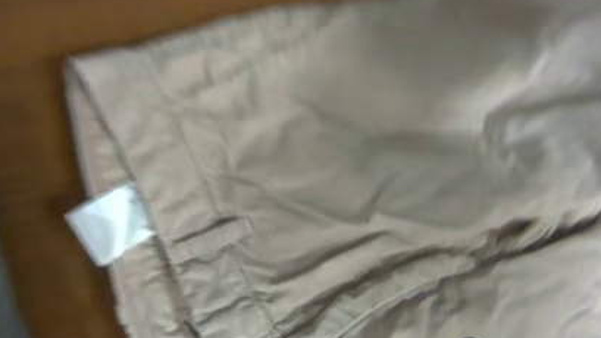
1. Not the pixel distance, the real one: how far is the spot at pixel (75, 19) from the spot at pixel (85, 244), in m? Digits only.
0.156
2. Camera distance of the spot at pixel (485, 178), in m? Digits only.
0.341
3. Roughly how much farther back than the spot at pixel (85, 244) is the spot at pixel (509, 190), in m? Digits only.
0.065
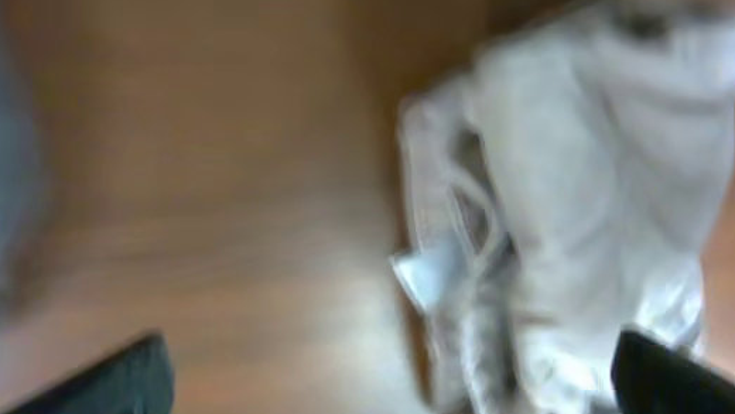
4. Not the pixel distance, the real one: how far is the spot at pixel (609, 348) from the spot at pixel (608, 194), in m? Digits only.
0.082
5. Camera distance of the spot at pixel (417, 50), in m? Digits only.
0.232
6. Roughly how much farther back than the spot at pixel (88, 154) is the spot at pixel (608, 194), in m? Digits only.
0.038
